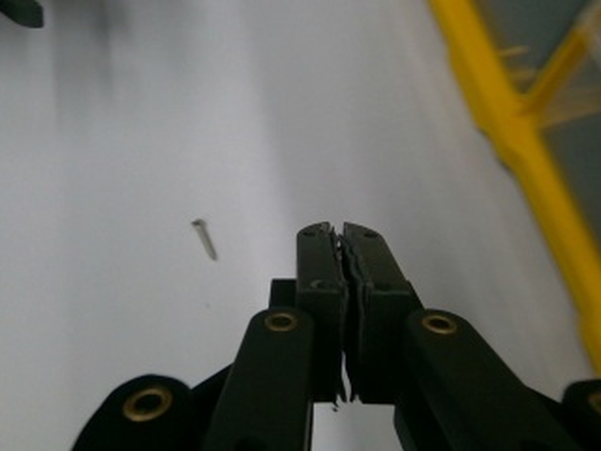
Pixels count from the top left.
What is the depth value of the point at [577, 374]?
19.2 cm
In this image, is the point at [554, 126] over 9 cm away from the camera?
Yes
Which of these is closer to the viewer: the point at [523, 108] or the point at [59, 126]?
The point at [523, 108]
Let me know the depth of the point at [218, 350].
20.8 cm
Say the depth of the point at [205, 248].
22.7 cm
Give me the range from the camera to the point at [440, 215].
22.3 cm
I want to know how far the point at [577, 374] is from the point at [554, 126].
11.8 cm
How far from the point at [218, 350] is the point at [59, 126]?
18.2 cm
